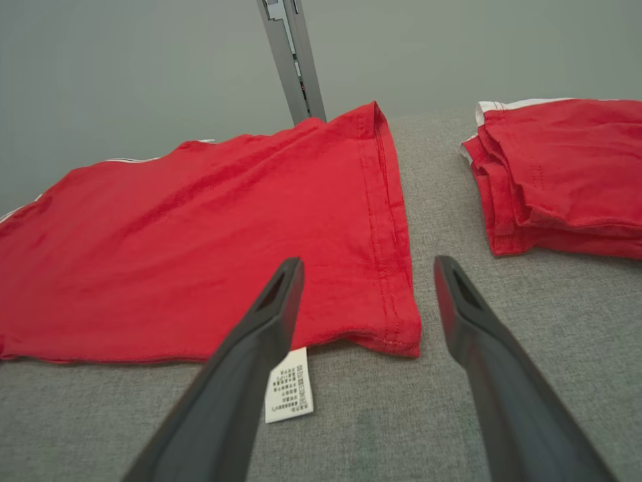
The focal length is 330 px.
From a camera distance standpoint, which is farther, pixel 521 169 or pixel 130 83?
pixel 130 83

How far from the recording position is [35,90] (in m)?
0.673

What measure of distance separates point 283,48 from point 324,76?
8.2 cm

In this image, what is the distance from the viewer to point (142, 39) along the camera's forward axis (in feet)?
1.941

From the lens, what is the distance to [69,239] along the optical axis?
29.4cm

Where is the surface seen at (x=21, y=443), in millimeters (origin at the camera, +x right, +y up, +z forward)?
(-154, -104, 175)

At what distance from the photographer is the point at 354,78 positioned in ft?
1.917

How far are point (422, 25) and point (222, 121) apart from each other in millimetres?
410

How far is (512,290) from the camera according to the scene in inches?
6.76

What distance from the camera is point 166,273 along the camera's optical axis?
9.38 inches

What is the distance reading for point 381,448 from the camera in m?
0.137

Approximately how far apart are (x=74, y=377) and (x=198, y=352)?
3.00 inches

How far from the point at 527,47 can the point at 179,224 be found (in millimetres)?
593

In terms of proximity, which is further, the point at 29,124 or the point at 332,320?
the point at 29,124

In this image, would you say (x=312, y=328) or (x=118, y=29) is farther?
(x=118, y=29)

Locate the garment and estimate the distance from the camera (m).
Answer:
(210, 233), 0.261 m

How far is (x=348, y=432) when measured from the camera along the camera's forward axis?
144 millimetres

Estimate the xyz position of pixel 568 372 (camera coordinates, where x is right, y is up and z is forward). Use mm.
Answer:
(114, -61, 138)
